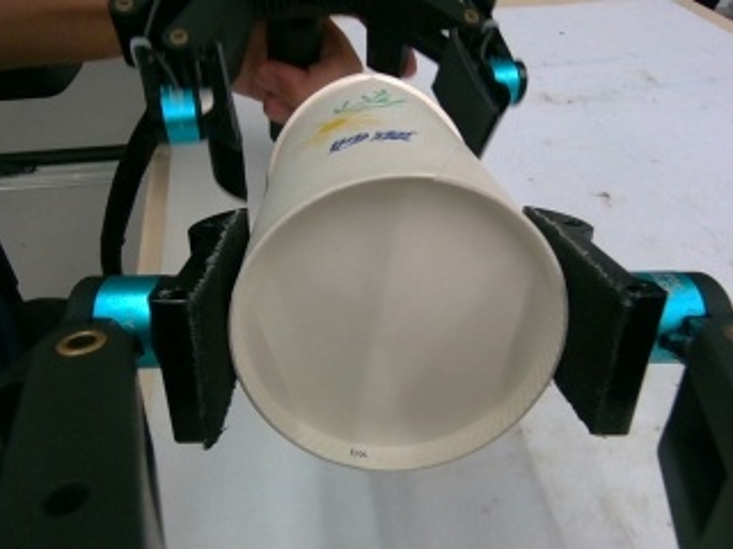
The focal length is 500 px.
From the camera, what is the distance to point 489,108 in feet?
0.488

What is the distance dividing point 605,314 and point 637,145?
1.046 feet

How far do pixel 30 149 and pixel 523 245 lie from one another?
5.183ft

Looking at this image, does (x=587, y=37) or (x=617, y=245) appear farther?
(x=587, y=37)

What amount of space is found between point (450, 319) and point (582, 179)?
0.896 ft

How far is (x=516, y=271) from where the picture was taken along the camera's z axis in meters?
0.077

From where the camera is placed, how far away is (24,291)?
1015 millimetres

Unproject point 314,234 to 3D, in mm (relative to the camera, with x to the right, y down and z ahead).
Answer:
(-8, -6, 73)

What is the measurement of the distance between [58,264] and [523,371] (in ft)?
3.977

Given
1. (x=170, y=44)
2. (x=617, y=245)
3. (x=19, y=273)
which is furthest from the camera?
(x=19, y=273)

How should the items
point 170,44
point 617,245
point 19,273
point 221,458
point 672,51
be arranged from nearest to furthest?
point 170,44 → point 221,458 → point 617,245 → point 672,51 → point 19,273

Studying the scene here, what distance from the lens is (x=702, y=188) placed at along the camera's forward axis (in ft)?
1.023

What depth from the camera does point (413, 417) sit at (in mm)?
88

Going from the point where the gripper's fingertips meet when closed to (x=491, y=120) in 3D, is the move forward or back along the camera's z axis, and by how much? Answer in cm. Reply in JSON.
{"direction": "forward", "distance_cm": 3.7}

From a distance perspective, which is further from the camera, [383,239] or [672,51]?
[672,51]

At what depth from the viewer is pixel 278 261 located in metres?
0.075

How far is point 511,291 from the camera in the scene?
0.079 meters

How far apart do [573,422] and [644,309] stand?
5.83 inches

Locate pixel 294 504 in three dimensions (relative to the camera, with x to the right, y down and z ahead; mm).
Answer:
(-26, 83, 178)

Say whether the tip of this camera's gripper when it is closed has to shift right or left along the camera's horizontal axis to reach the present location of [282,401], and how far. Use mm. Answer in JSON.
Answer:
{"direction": "left", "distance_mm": 19}

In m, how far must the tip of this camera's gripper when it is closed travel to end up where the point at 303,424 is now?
0.035

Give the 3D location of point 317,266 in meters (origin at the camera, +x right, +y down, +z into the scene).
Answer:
(-0.008, -0.001, 0.075)

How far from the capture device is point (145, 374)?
0.697 ft

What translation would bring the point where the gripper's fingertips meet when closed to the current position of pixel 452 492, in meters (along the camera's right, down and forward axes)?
(0.027, 0.073, 0.070)

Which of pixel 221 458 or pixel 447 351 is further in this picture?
pixel 221 458

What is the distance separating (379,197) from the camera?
0.071 m
